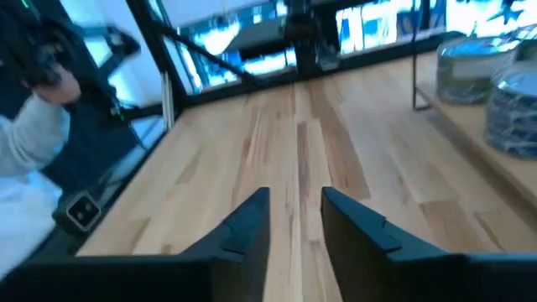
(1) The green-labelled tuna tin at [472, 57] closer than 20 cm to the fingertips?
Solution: No
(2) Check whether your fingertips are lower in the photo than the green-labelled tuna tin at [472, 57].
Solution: Yes
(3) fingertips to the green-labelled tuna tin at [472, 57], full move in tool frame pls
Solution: Right by 22.5 cm, up by 4.7 cm, forward by 24.7 cm
